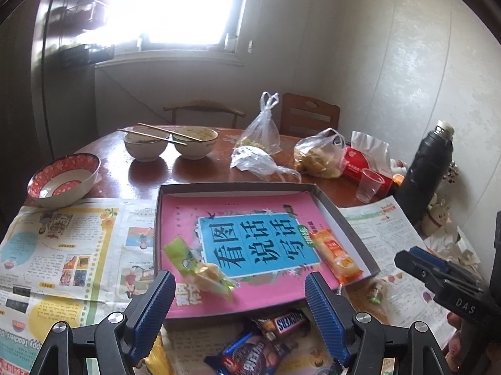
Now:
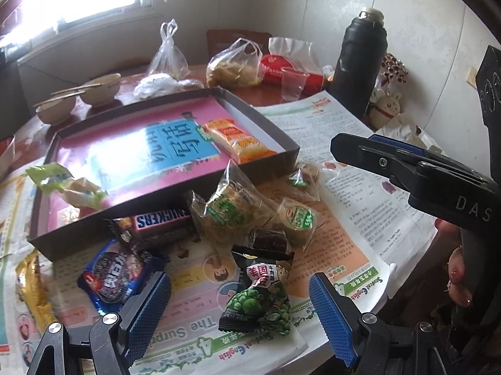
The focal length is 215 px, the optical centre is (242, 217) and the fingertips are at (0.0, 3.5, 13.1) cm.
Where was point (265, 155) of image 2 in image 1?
[358, 276]
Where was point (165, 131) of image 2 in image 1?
[273, 224]
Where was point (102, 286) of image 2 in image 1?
[241, 369]
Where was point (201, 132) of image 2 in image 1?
[303, 234]
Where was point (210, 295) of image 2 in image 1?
out of view
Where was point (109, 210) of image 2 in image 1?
[253, 311]
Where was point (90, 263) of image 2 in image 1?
[229, 349]
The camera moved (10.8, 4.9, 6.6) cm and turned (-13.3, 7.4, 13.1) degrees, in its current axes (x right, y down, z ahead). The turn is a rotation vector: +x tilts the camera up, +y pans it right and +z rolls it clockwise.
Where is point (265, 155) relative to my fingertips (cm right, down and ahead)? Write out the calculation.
Match in image 1: (358, 276)
Lens distortion: too large to triangulate
Depth: about 22.8 cm
Right of the camera: about 2.6 cm
Down from the camera: about -6.9 cm
Offset = (right, down, depth) - fingertips = (2.6, -6.9, 22.8) - (0.0, 3.5, 13.1) = (2.6, -10.4, 9.7) cm
Would the fingertips close on that exact spot? no
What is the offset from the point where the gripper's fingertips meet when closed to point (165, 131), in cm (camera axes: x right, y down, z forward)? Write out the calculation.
Match in image 1: (273, 224)
Lens distortion: too large to triangulate
Depth: about 27.9 cm
Right of the camera: about -11.1 cm
Down from the camera: about -12.5 cm
Offset = (right, down, depth) - fingertips = (-11.1, -12.5, 27.9) - (0.0, 3.5, 13.1) = (-11.1, -16.0, 14.8) cm
Would the fingertips close on that exact spot? no
